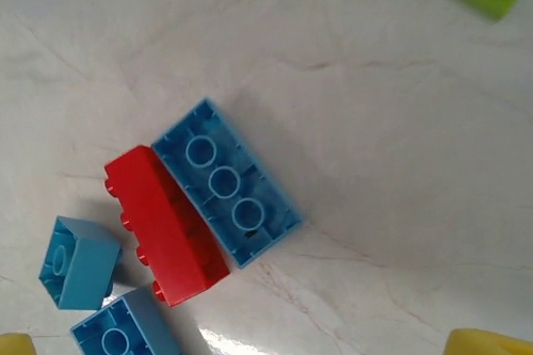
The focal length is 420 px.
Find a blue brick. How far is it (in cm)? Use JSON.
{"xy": [238, 198], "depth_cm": 17.1}
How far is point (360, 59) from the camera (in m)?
0.177
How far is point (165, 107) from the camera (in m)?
0.198
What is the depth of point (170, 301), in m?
0.163
